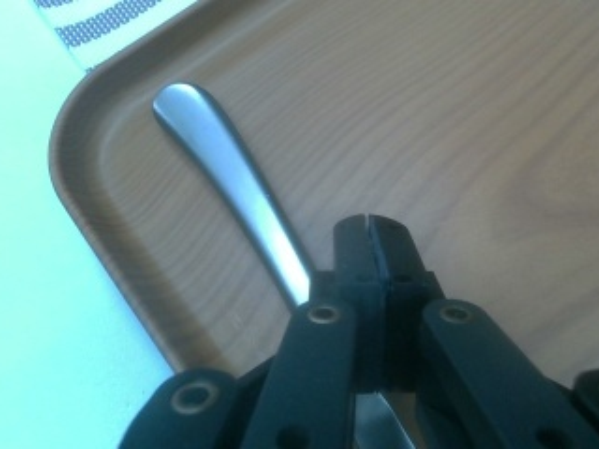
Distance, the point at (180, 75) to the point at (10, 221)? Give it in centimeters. roughly 7.2 centimeters
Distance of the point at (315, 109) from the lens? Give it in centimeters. roughly 13.2 centimeters
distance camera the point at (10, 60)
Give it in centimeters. roughly 15.6 centimeters
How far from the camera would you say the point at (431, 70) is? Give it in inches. roughly 5.2 inches
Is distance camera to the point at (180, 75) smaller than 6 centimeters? nope
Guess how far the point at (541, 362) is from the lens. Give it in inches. roughly 4.0 inches
